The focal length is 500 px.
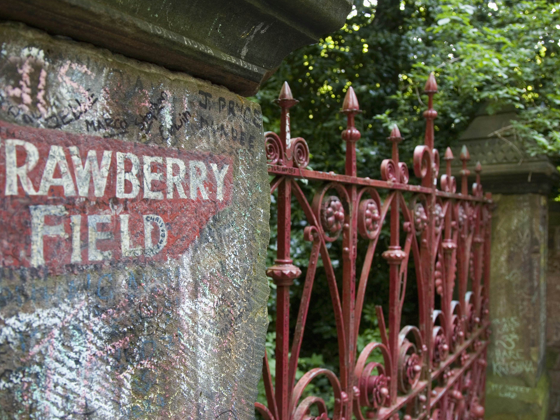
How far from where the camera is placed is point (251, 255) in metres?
1.12

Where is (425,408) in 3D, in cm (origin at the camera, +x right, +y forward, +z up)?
(74, 261, -102)

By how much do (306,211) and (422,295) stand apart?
4.22ft

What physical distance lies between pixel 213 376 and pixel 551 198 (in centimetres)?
498

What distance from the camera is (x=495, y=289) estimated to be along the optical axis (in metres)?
4.09

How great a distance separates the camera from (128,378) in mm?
847

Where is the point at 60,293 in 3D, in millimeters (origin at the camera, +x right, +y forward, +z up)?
(-337, 754, -129)

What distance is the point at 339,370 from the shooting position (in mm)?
1908

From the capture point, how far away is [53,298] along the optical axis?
29.2 inches

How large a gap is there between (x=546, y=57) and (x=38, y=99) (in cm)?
443

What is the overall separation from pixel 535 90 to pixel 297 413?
11.9ft

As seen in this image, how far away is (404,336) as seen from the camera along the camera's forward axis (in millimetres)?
2317

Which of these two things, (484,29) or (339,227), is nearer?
(339,227)

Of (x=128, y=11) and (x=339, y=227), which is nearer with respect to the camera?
(x=128, y=11)

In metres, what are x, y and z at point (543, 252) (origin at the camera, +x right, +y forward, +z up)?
(2.09, 4.14, -0.35)

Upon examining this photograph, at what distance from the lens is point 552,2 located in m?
4.72

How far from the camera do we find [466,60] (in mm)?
3711

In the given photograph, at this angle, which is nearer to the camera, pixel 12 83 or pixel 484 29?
pixel 12 83

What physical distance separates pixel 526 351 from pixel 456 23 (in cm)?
263

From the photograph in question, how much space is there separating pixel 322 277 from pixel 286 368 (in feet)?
11.5

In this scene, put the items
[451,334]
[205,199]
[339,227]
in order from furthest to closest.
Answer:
1. [451,334]
2. [339,227]
3. [205,199]

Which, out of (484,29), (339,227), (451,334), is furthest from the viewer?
(484,29)

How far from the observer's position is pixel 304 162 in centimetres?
151
